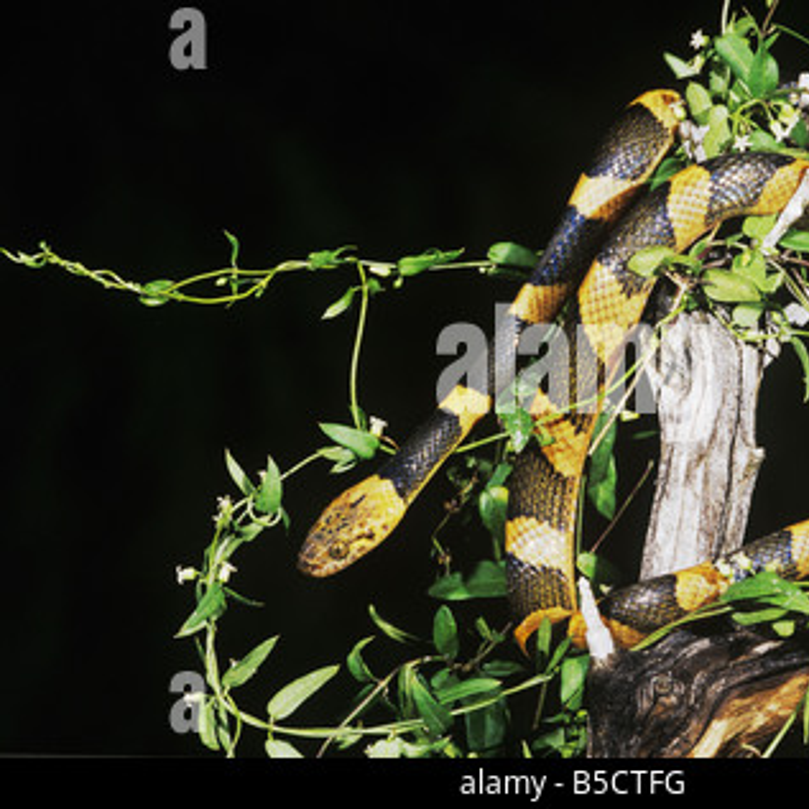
Query: How far back from point (593, 330) is point (26, 601) along the optical axis? No need to be exact.
Result: 10 centimeters
Query: What's the camera-distance offset of point (116, 378) beyond the weathered wood at (703, 442)? No need to be exact.
Result: 9 centimeters
Query: Has point (108, 325) got more than 70 centimeters of space between it and the camera?
Result: No
